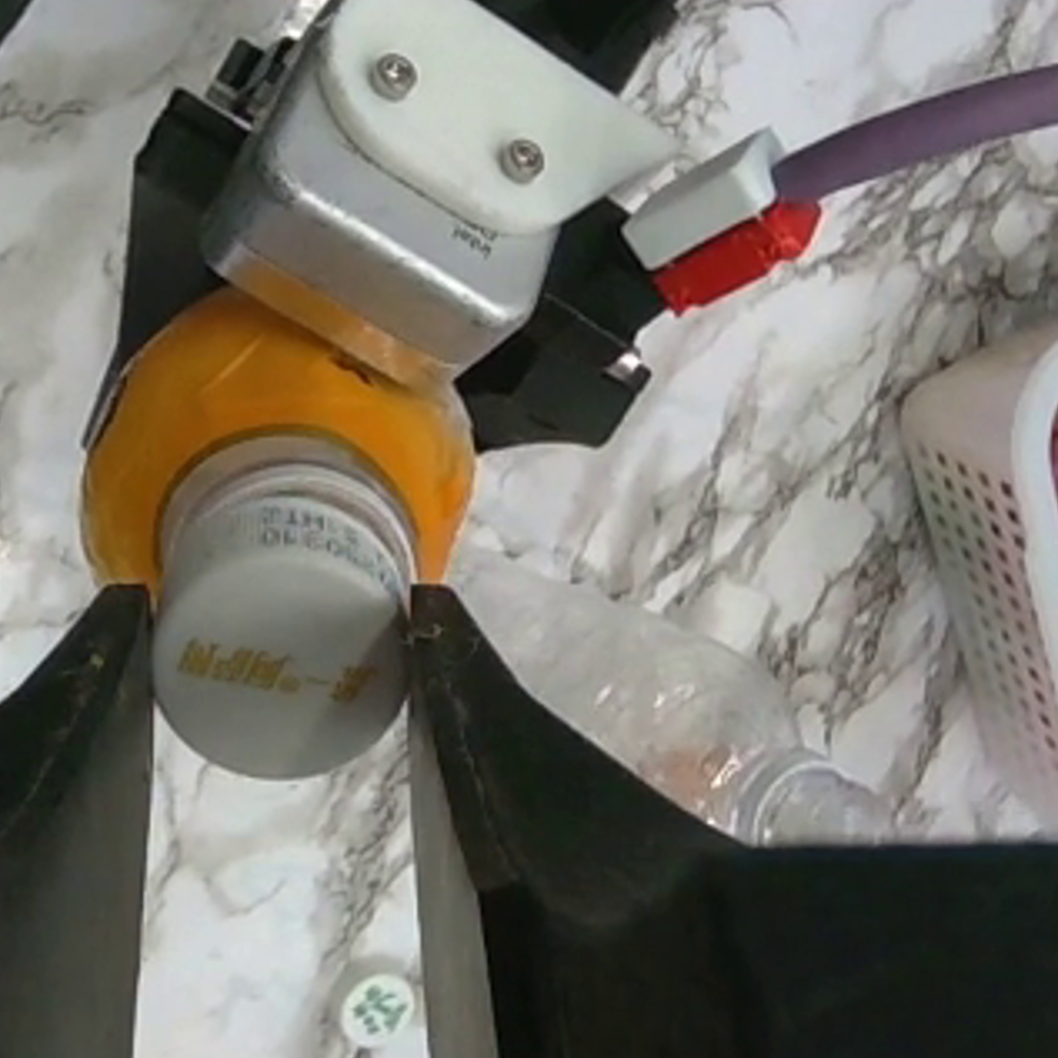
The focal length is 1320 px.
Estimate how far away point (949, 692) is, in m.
0.562
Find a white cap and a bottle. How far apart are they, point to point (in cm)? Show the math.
White cap: at (288, 562), depth ≈ 13.9 cm
Bottle: at (275, 485), depth ≈ 15.1 cm
Difference in the image plane ≈ 0.8 cm
Depth difference = 15.1 - 13.9 = 1.2 cm
Distance = sqrt(difference in the image plane^2 + depth difference^2) = sqrt(0.8^2 + 1.2^2) = 1.4 cm
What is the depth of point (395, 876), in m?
0.483
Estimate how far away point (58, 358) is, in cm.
41.6
